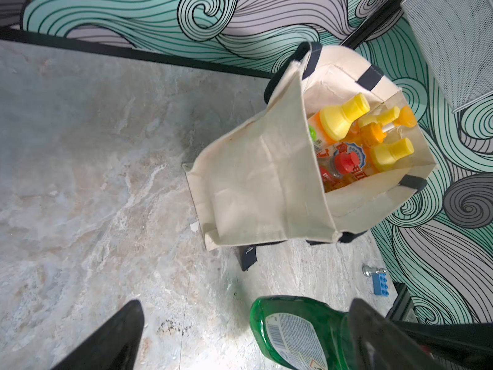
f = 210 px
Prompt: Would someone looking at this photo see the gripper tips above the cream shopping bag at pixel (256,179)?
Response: No.

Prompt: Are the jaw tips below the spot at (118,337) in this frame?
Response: No.

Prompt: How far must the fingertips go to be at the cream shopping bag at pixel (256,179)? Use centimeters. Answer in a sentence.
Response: The gap between the jaw tips and the cream shopping bag at pixel (256,179) is about 15.0cm.

